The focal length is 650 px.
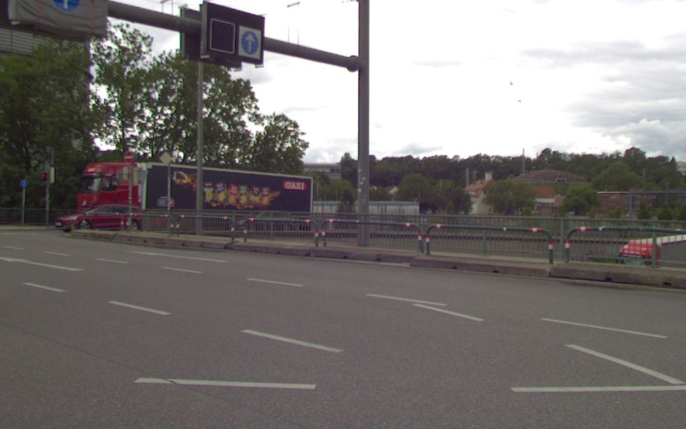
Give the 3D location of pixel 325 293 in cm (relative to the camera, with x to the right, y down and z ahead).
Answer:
(-30, 133, 1136)

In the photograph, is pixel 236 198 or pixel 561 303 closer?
pixel 561 303

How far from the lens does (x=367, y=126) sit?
66.5 ft

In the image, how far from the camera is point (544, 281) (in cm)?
1270

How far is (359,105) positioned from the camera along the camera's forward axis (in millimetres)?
20098

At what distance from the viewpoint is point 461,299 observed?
35.3 feet

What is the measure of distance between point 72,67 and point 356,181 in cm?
3221

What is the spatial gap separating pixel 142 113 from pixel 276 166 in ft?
37.4

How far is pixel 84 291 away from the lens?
1167 centimetres

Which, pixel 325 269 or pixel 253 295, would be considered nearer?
pixel 253 295

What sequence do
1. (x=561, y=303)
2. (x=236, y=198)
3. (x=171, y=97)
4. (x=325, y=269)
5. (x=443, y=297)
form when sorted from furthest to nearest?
(x=171, y=97), (x=236, y=198), (x=325, y=269), (x=443, y=297), (x=561, y=303)

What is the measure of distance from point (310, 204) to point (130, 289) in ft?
118

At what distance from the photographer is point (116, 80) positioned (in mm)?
47762

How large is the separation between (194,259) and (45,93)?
102 ft

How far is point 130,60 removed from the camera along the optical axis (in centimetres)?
4852

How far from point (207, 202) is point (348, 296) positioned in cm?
3143

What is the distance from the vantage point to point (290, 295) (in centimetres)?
1121

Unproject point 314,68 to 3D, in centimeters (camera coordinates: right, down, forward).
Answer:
(-83, -410, 1869)

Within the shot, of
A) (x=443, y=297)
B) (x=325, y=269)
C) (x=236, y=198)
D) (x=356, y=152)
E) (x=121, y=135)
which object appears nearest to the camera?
(x=443, y=297)

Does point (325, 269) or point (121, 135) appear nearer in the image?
point (325, 269)

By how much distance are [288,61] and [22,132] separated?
35.3 metres

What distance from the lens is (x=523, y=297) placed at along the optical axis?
11.0m

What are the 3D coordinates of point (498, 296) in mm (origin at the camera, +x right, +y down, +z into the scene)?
(2643, 1347, 11151)
